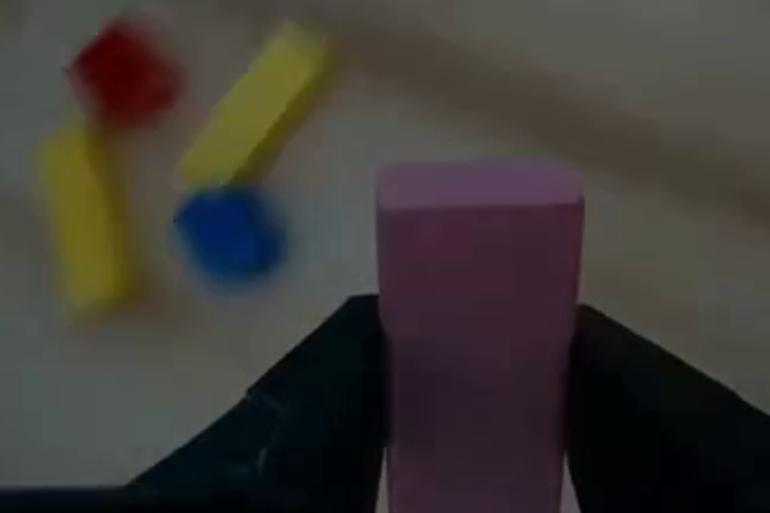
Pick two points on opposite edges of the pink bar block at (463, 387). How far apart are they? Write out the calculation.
True size: about 2.1 cm
Edge pixels: (389, 387), (565, 387)
Size in the image = 565 - 389 = 176 px
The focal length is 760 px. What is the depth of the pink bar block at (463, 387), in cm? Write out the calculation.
Distance = focal length * true size / size in the image = 760 * 2.1 / 176 = 9.1 cm
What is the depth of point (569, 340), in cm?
9.3
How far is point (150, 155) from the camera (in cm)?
32.0
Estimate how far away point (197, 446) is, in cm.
6.5
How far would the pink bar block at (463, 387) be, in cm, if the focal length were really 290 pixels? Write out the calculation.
Distance = focal length * true size / size in the image = 290 * 2.1 / 176 = 3.5 cm
